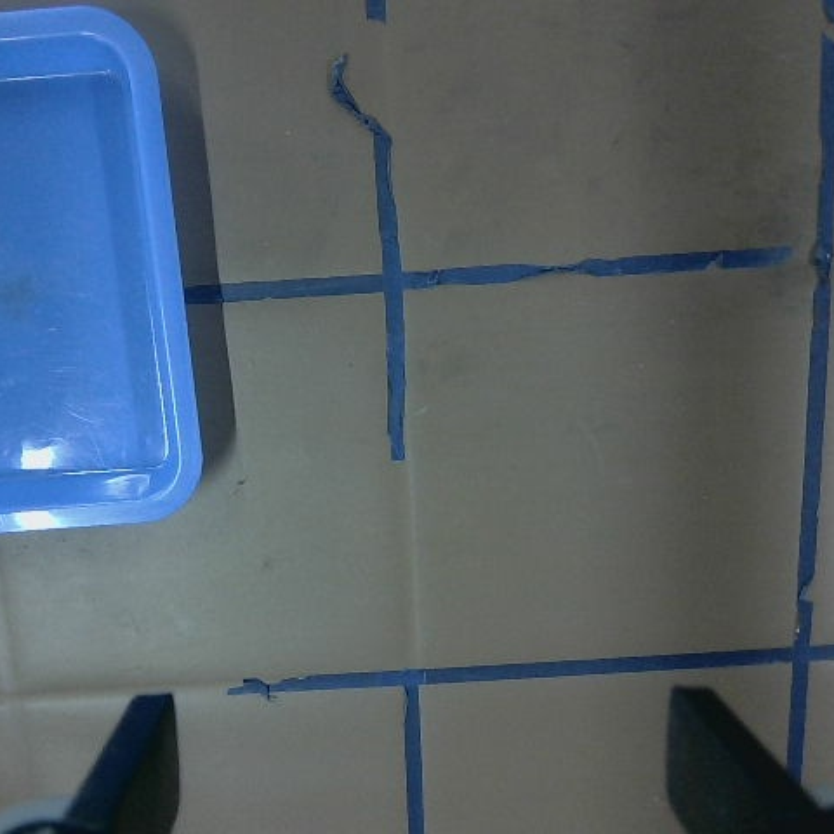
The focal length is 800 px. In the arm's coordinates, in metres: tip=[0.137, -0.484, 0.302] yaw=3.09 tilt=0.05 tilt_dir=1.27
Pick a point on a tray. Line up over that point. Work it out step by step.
Tray: at (7, 296)
Where the gripper would land: (387, 443)
Offset right in the image ≈ -0.211 m
Offset up in the image ≈ 0.087 m
Image right, in the arm's axes = (cos(yaw), sin(yaw)) = (cos(3.09), sin(3.09)) = (-0.999, 0.052)
Image up, in the arm's axes = (-sin(yaw), cos(yaw)) = (-0.052, -0.999)
Move = offset right × image right + offset up × image up = -0.211 × (-0.999, 0.052) + 0.087 × (-0.052, -0.999) = (0.206, -0.098) m
Target = tip + move = (0.137, -0.484) + (0.206, -0.098) = (0.343, -0.582) m
Distance to move = √(0.206² + (-0.098)²) = 0.228 m
Already lined up (within 0.02 m)? 0.228 ≥ 0.02, so no
